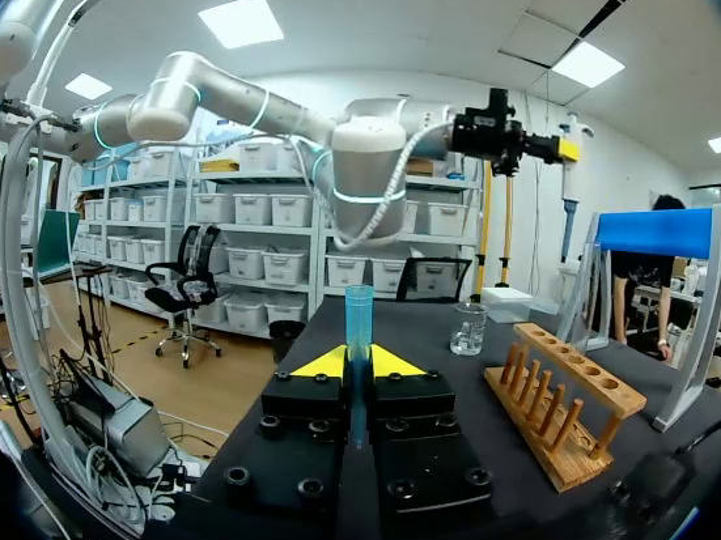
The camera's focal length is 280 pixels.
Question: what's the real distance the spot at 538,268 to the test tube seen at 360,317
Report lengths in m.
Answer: The Euclidean distance from the spot at 538,268 to the test tube seen at 360,317 measures 2.89 m.

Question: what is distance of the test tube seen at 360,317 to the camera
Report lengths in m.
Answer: In this image, the depth of the test tube seen at 360,317 is roughly 0.11 m.

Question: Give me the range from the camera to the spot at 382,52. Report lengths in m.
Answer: The spot at 382,52 lies at roughly 1.94 m from the camera.

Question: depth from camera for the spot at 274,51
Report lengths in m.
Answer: The estimated depth of the spot at 274,51 from the camera is 1.90 m.

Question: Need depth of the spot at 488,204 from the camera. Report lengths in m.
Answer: The range from the camera to the spot at 488,204 is 1.73 m.

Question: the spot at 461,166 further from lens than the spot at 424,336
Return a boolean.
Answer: True

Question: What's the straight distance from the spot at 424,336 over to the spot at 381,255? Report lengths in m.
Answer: The spot at 381,255 lies at a distance from the spot at 424,336 of about 1.72 m.

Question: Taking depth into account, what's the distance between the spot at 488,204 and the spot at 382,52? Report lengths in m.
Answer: The spot at 382,52 lies at a distance from the spot at 488,204 of about 1.68 m.

